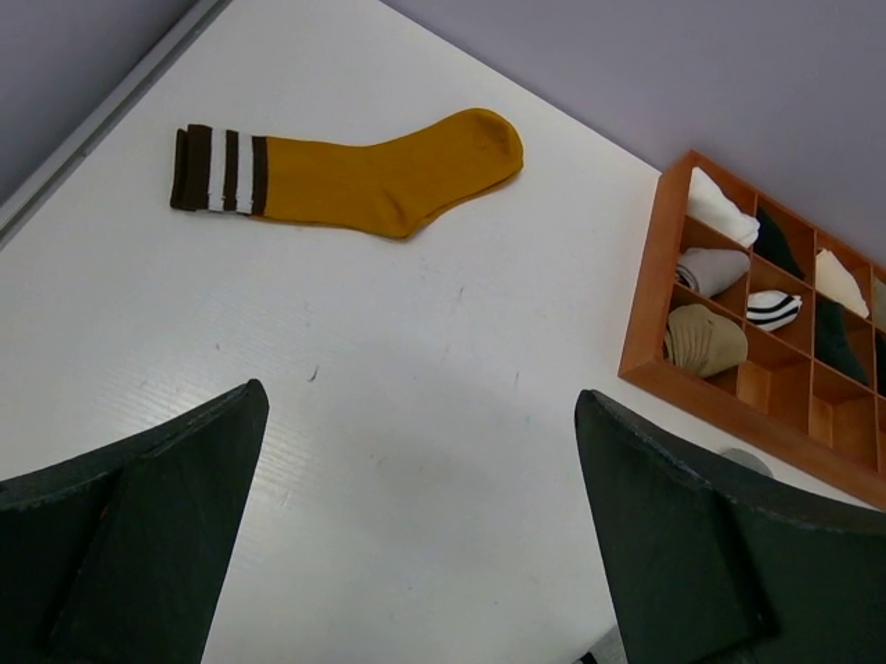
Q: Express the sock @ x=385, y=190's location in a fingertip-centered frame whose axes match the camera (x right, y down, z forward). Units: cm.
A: [-4.2, -14.2, 31.5]
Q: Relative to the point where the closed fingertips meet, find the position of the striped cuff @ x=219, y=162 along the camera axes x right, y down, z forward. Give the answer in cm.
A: [-16.6, -15.2, 26.9]
